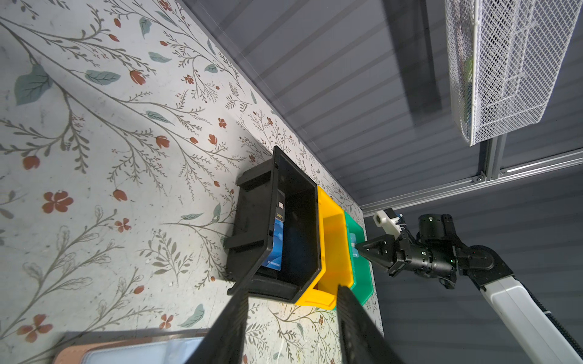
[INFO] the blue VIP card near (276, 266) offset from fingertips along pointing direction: 15.6 cm.
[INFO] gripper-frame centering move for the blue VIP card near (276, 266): 2.2 cm to the left, 15.4 cm down.
